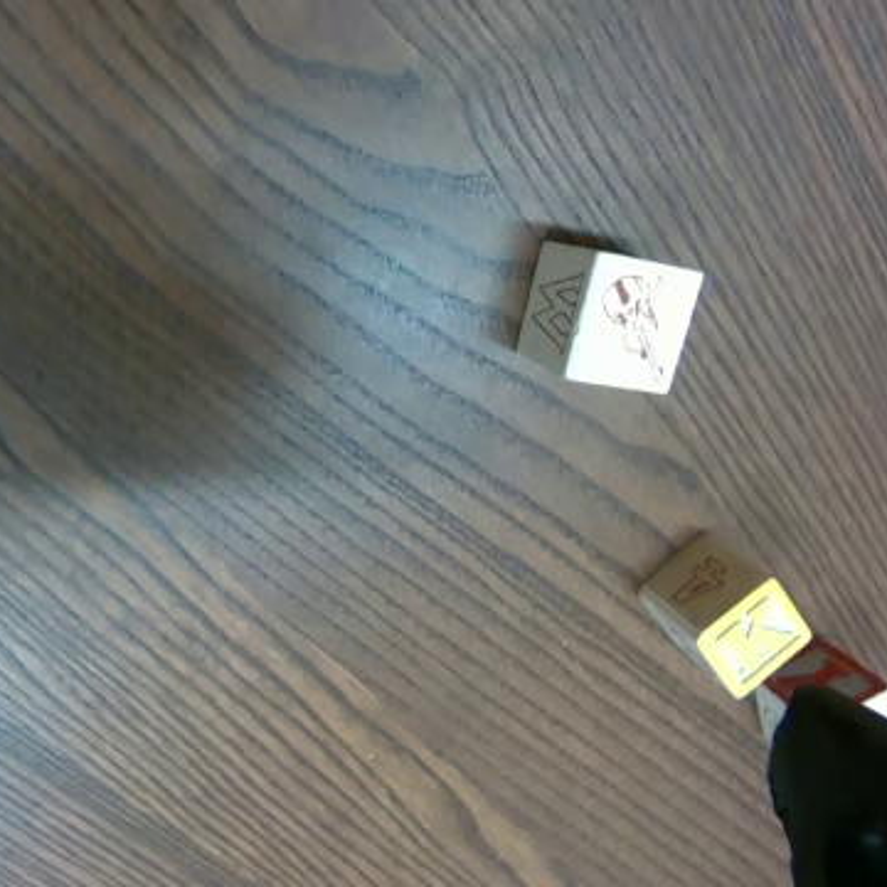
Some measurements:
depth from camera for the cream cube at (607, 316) 0.190 metres.
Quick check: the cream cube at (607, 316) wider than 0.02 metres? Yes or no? Yes.
